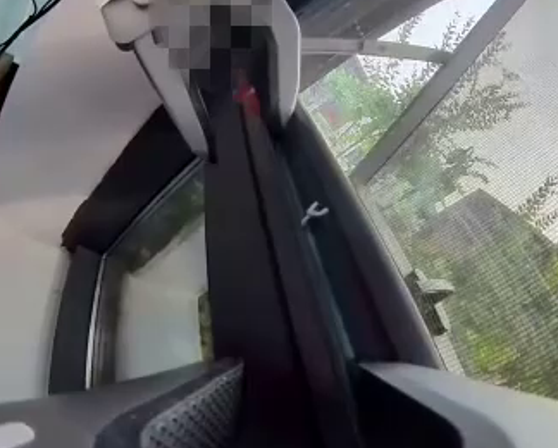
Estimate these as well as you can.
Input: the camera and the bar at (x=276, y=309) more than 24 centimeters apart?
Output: No
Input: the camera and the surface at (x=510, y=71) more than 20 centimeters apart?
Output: Yes
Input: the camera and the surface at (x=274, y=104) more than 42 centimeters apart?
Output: No
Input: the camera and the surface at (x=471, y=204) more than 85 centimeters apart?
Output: No
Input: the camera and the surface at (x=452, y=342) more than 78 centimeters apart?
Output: No
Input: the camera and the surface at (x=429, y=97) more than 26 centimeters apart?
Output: Yes
